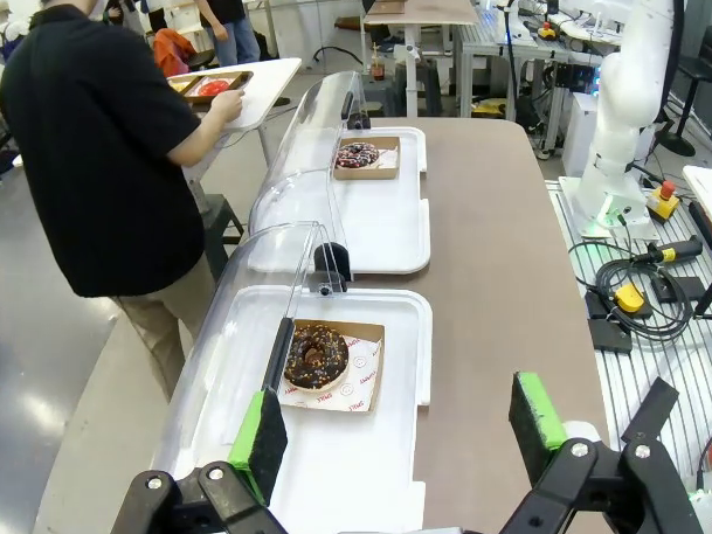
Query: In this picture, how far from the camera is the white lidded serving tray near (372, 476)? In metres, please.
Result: The white lidded serving tray near (372, 476) sits about 0.451 metres away.
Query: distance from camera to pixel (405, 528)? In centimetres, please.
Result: It's 39.5 centimetres away.
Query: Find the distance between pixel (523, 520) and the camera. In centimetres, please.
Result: Pixel (523, 520) sits about 7.2 centimetres away.
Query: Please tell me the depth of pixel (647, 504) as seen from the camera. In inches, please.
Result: Around 2.6 inches.
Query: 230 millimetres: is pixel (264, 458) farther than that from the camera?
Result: No
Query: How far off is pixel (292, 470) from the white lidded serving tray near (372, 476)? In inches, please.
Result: My estimate is 3.8 inches.
